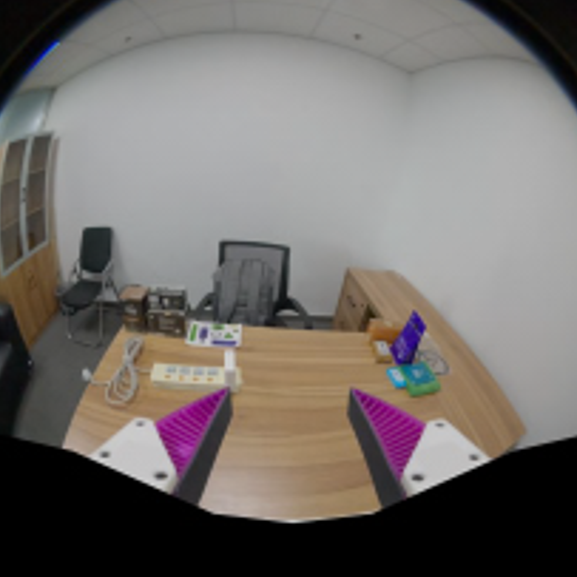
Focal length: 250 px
**Question:** Relative to the camera, is point column 476, row 319 farther off than the white box @ column 211, row 333?
**Answer:** Yep

**Question:** How far back from the lens is point column 365, row 277?
**Answer:** 157.1 cm

**Question:** Looking at this photo, is the black office chair @ column 274, row 254 or point column 169, row 206 farther from where the picture was taken?
**Answer:** Point column 169, row 206

**Question:** Please tell me whether the wooden cabinet @ column 382, row 294 or point column 243, row 450 is farther from the camera.
**Answer:** The wooden cabinet @ column 382, row 294

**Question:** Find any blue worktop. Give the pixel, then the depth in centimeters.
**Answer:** No blue worktop in view

**Question:** Locate a white power strip and estimate the distance from the camera (centimeters).
**Answer:** column 183, row 373, 62.5 cm

